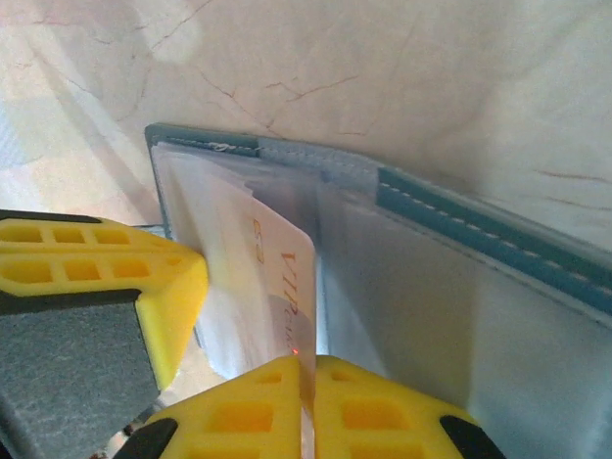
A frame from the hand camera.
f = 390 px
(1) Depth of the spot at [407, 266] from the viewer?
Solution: about 8.1cm
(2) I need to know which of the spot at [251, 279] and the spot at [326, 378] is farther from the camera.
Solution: the spot at [251, 279]
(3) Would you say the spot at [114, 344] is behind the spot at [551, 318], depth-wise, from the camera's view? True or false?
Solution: true
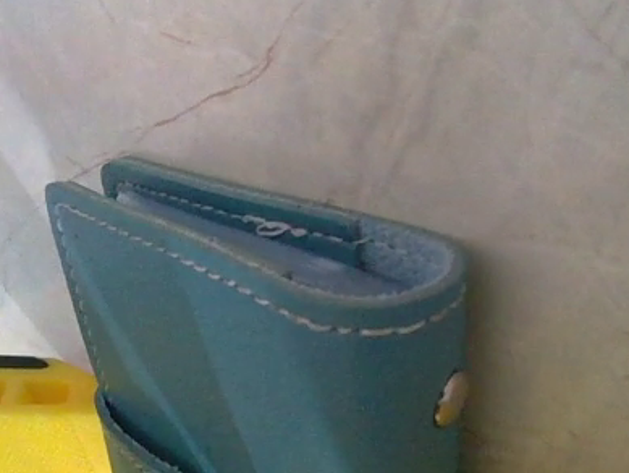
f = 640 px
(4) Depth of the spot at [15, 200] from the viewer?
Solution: about 15.7cm
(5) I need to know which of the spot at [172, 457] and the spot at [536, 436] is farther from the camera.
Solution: the spot at [172, 457]
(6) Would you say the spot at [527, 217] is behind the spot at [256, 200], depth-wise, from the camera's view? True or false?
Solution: false
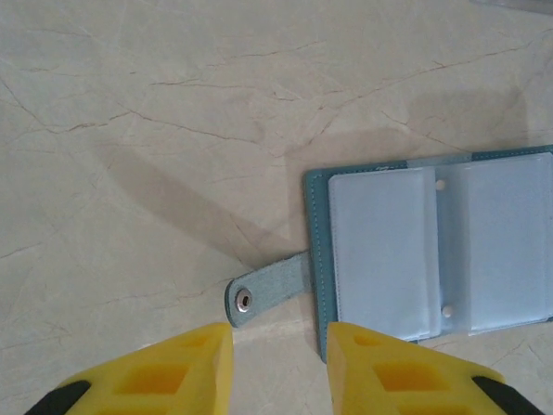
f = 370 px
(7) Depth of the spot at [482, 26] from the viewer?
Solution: about 20.4cm
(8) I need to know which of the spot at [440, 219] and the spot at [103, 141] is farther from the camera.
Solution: the spot at [440, 219]
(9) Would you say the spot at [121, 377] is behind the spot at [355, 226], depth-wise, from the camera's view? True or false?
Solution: false
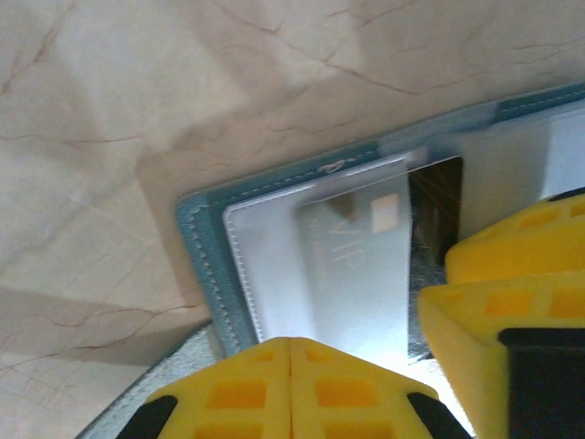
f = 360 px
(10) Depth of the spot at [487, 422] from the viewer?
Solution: about 7.4cm
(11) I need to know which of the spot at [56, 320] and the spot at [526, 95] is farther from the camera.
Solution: the spot at [526, 95]
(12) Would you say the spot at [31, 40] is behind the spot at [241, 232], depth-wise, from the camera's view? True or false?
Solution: false
